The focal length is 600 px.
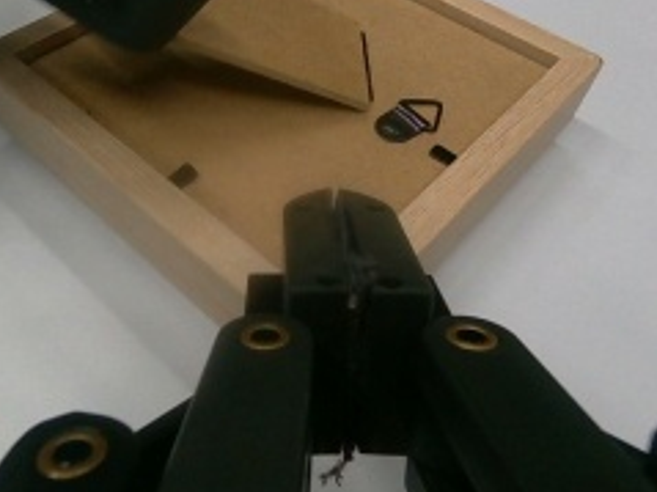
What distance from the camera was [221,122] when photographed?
0.142 metres

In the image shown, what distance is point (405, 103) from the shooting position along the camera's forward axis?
0.499ft

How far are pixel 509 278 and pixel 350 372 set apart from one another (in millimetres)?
91

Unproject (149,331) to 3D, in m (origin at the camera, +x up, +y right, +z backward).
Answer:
(-0.020, -0.042, -0.138)

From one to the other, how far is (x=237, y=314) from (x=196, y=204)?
0.080 ft

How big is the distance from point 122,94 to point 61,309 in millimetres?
55

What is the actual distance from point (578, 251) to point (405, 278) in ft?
0.348

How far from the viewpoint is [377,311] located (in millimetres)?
73

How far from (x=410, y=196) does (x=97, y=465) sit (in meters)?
0.095

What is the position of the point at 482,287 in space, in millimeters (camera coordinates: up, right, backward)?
(-10, 38, -155)

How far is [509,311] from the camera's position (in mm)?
151

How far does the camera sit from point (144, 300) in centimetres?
14.2

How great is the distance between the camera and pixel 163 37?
11.5cm

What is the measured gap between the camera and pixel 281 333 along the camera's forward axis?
71 millimetres

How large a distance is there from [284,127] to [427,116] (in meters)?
0.036

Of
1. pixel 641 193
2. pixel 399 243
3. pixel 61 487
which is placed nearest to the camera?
pixel 61 487

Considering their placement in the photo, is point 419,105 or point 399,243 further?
point 419,105

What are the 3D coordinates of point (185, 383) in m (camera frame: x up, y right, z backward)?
(-0.030, -0.032, -0.131)

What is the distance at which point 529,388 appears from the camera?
2.52 inches

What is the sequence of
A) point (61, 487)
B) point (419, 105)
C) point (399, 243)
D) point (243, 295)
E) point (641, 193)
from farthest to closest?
point (641, 193) > point (419, 105) > point (243, 295) > point (399, 243) > point (61, 487)

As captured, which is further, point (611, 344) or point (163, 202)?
point (611, 344)

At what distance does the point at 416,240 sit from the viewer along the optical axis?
0.399ft

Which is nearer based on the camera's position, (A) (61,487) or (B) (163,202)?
(A) (61,487)
